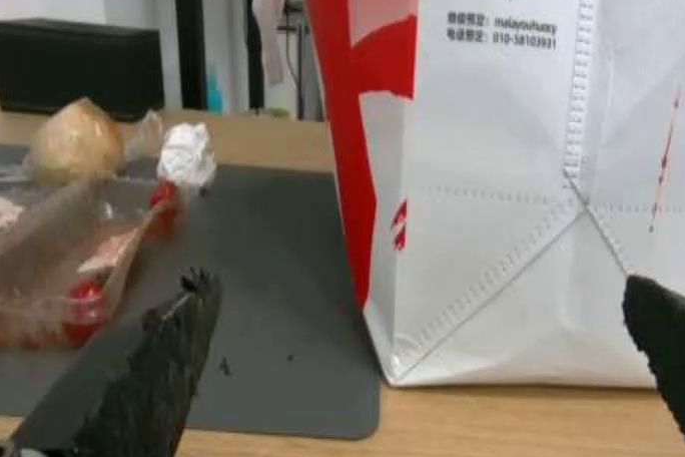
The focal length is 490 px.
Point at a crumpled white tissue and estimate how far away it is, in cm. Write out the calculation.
Position in the image: (187, 154)
Endpoints: (158, 156), (214, 156)
Apparent size = 214 − 158 = 56 px
Physical size ≈ 6.1 cm
Depth = focal length × physical size / apparent size = 490 × 6.1 / 56 = 53.4 cm
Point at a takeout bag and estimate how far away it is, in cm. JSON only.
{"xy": [544, 151], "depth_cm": 26.9}
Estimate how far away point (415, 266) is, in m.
0.289
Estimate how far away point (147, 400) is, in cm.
9.1
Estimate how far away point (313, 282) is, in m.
0.408
